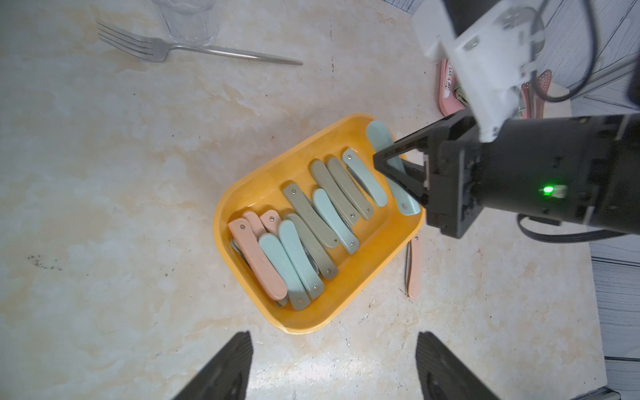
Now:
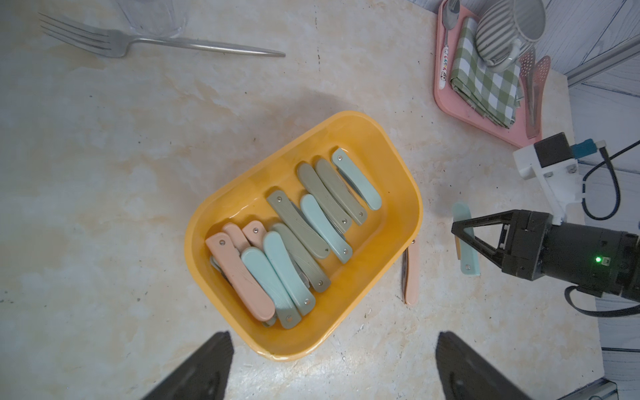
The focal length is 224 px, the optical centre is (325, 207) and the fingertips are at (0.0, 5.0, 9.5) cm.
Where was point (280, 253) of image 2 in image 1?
[293, 240]
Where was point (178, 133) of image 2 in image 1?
[206, 129]
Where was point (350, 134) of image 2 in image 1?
[359, 136]
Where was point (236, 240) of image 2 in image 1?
[254, 226]
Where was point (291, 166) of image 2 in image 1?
[305, 163]
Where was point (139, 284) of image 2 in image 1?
[167, 261]
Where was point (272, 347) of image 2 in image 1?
[284, 322]
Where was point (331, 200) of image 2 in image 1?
[340, 195]
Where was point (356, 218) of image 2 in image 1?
[363, 213]
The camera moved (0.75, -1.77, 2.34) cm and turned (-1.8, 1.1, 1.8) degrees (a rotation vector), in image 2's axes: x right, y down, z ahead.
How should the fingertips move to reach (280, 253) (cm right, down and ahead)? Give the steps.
In image 1: (293, 240)
Lens distortion: small
Without the rotation = (293, 240) rotated by (1.8, -1.1, -1.8) degrees = (290, 234)
Parallax in y = 234 - 253 = -19 px
Pixels from centre = 234 - 207 = 27 px
Depth = (focal length · move down - pixels from centre · move ahead) / parallax = (224 · (-1.77) - 27 · 2.34) / (-19) = (-396.48 - 63.18) / (-19) = -459.66 / (-19) = 24.2 cm
Right of the camera ≈ -4.9 cm
Down from the camera ≈ 4.6 cm
From the fingertips = (right, down, depth) - fingertips = (-4.9, 4.6, 24.2) - (0.0, 5.0, 9.5) = (-4.9, -0.4, 14.7) cm
Between the fingers? no
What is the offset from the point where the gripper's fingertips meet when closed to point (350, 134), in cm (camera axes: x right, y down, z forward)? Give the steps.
In image 1: (359, 136)
Lens distortion: small
Without the rotation = (359, 136) rotated by (1.8, -1.1, -1.8) degrees = (353, 127)
Parallax in y = 127 - 134 = -7 px, too small to triangulate
Depth ≈ 29.2 cm
Right of the camera ≈ 3.3 cm
Down from the camera ≈ -8.9 cm
From the fingertips = (right, down, depth) - fingertips = (3.3, -8.9, 29.2) - (0.0, 5.0, 9.5) = (3.3, -13.9, 19.7) cm
Between the fingers? no
